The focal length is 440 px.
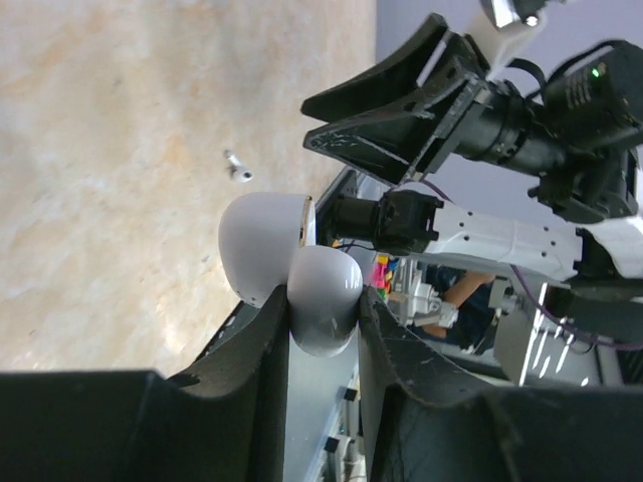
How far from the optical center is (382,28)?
765 millimetres

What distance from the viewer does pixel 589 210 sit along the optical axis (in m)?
0.35

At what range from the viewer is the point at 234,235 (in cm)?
14.2

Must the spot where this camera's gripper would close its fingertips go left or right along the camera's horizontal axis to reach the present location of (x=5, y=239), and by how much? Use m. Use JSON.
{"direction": "left", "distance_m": 0.149}

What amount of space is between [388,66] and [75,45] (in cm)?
20.7

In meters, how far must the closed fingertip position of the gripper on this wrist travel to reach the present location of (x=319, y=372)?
0.61

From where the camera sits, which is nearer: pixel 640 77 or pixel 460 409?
pixel 460 409

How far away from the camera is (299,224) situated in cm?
13.7

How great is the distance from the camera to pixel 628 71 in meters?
0.27

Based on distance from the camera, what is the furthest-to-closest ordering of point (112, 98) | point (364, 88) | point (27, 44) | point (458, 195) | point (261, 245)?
point (458, 195) → point (364, 88) → point (112, 98) → point (27, 44) → point (261, 245)

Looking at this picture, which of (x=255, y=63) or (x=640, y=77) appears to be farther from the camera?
(x=255, y=63)

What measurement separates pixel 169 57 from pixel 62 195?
4.57 inches

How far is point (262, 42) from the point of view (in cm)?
38.8

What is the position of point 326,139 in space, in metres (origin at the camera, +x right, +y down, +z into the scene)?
(0.003, -0.073, 0.312)

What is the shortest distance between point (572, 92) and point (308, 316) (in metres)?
0.26

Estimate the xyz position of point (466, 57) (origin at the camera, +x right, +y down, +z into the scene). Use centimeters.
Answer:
(9.4, -11.9, 27.9)

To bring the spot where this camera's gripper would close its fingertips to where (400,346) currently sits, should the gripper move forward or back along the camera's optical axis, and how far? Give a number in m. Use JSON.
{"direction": "back", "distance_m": 0.053}

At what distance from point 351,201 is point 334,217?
0.04 metres

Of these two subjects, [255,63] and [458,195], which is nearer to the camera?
[255,63]

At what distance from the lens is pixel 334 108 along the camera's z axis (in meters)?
0.34

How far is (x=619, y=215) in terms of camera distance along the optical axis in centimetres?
36.4

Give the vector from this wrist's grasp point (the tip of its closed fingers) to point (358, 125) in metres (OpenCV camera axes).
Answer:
(0.023, -0.099, 0.149)

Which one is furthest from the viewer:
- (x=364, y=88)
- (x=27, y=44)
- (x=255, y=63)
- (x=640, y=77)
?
(x=255, y=63)

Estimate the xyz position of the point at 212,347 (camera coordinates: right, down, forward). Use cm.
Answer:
(-9.9, 9.8, 39.6)

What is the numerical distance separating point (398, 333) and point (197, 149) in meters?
0.27

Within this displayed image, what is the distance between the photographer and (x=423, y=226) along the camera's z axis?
0.58 metres
